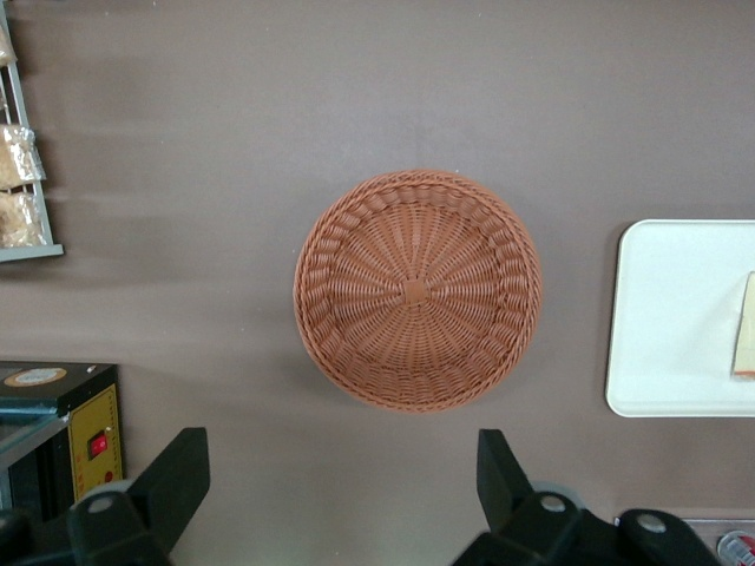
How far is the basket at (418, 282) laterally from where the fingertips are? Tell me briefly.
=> I'd say 62 mm right.
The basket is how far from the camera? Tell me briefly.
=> Estimated at 576 mm.
